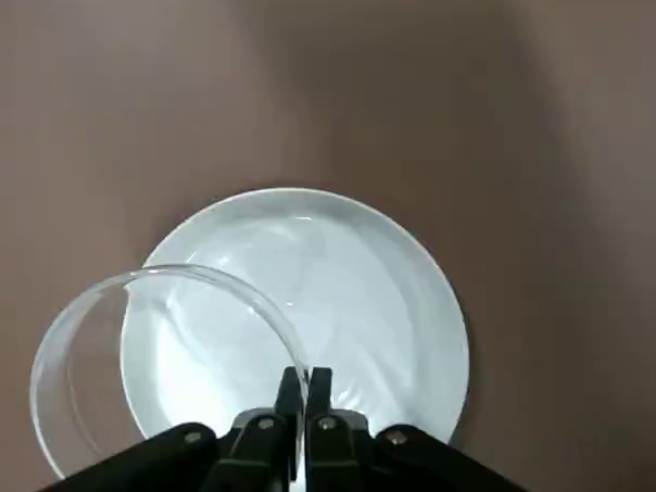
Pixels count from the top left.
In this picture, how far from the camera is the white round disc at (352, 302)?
230 mm.
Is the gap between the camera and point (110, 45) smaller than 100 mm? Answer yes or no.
No.
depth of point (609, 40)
216 mm.
